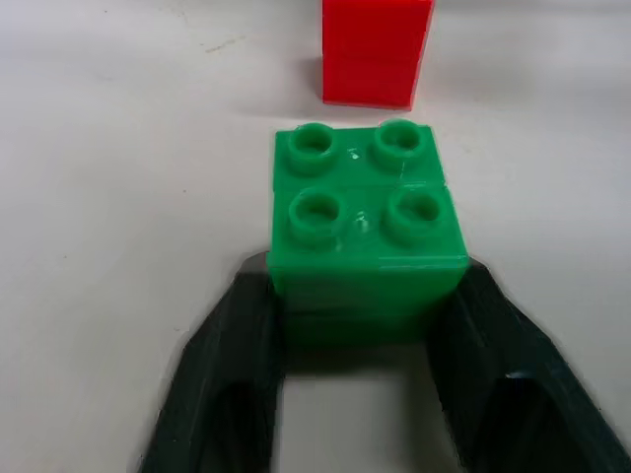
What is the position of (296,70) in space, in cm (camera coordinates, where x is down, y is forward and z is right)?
(-6.7, 15.4, -0.8)

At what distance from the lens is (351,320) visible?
8.3 centimetres

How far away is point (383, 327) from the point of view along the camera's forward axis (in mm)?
86

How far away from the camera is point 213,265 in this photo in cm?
10.6

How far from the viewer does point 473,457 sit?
7.0cm

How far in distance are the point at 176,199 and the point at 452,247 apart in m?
0.085

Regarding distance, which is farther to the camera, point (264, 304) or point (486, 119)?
point (486, 119)

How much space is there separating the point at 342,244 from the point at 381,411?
0.130 ft

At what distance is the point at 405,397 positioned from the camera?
0.273 feet

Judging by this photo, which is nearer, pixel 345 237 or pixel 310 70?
pixel 345 237

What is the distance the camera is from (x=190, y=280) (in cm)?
10.4

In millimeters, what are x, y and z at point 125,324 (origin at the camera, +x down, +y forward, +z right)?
(22, 99, -49)

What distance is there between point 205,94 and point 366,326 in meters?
0.111

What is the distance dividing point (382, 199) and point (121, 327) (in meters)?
0.073

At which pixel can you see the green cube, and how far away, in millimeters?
(365, 227), 71 millimeters

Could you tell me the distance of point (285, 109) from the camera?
0.143m

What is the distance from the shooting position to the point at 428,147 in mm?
82
